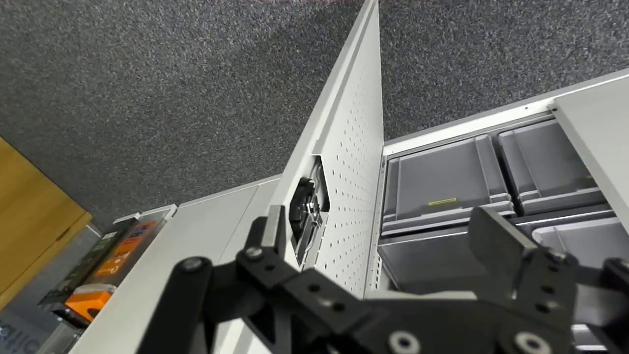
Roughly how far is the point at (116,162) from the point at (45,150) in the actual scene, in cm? ~49.4 centimeters
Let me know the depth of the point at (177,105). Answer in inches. 64.2 inches, roughly.
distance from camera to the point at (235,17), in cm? It's roughly 129.9 centimeters from the lens.
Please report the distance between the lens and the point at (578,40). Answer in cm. Depth: 108.8 centimeters.
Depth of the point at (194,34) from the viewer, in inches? It's roughly 54.4 inches from the lens.
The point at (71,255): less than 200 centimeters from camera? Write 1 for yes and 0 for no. 0
